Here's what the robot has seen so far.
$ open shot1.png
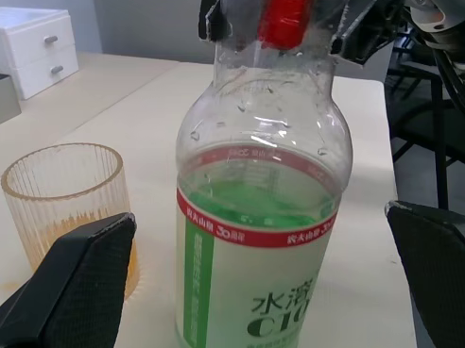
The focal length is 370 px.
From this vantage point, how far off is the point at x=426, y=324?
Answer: 82 mm.
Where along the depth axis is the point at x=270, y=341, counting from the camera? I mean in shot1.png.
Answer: 164 mm.
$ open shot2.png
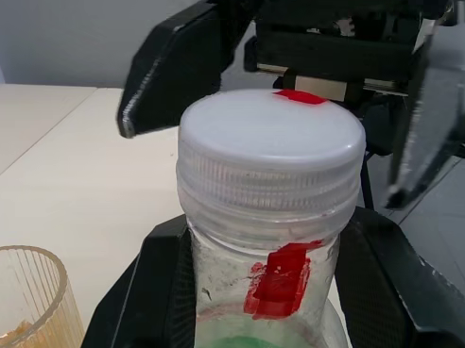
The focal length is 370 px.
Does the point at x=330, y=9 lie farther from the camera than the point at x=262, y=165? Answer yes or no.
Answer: Yes.
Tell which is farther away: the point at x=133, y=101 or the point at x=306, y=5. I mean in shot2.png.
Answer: The point at x=306, y=5.
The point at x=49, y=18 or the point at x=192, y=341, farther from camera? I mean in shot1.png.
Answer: The point at x=49, y=18.
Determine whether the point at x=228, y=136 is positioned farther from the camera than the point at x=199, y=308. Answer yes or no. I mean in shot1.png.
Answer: No.
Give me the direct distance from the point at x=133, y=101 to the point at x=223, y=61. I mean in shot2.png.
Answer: 50 mm.
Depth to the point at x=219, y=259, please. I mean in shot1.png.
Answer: 142 mm.
